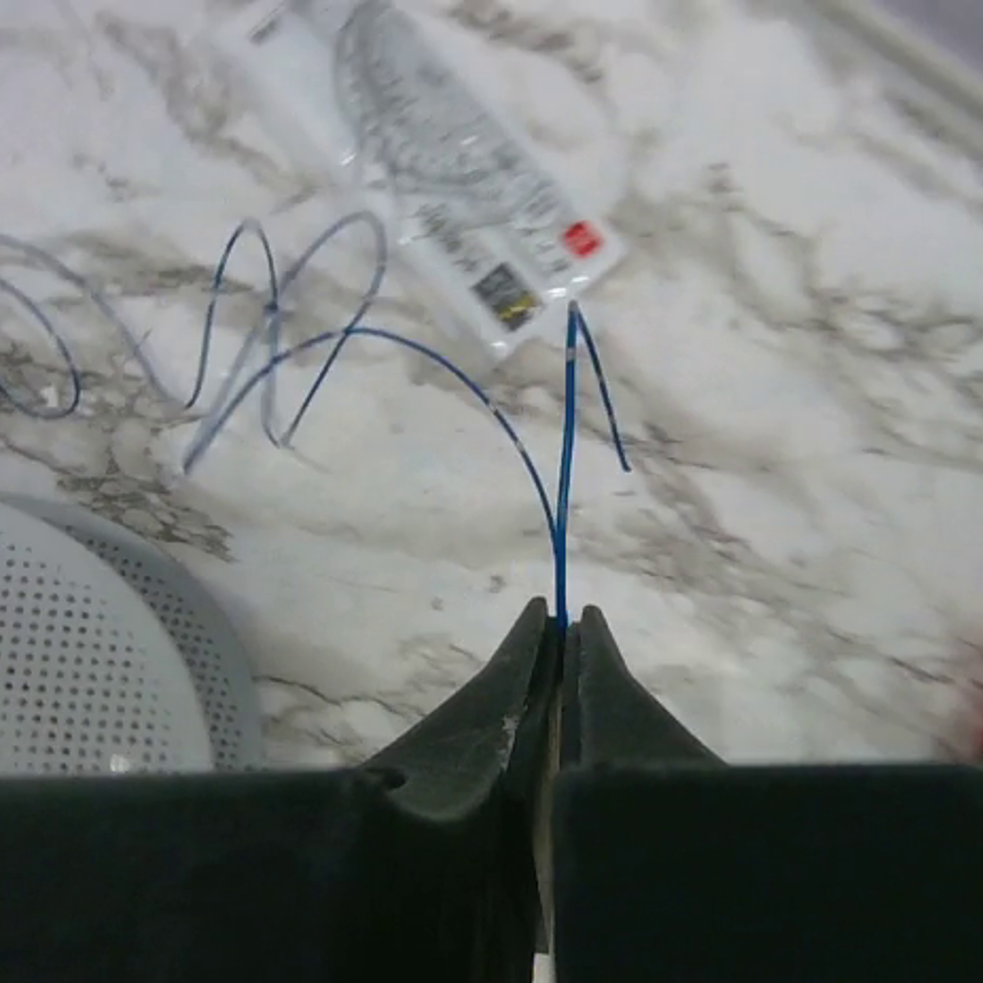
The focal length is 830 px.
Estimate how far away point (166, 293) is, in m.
0.325
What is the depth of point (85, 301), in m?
0.319
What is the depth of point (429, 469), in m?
0.339
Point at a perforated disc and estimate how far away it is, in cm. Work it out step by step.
Position in the image: (198, 623)
Edges: (74, 507), (262, 742)
Apparent size = √((262 − 74)² + (742 − 507)²) = 301 px
True size ≈ 11.5 cm
Distance from the camera = focal length × true size ÷ apparent size = 830 × 11.5 ÷ 301 = 31.7 cm
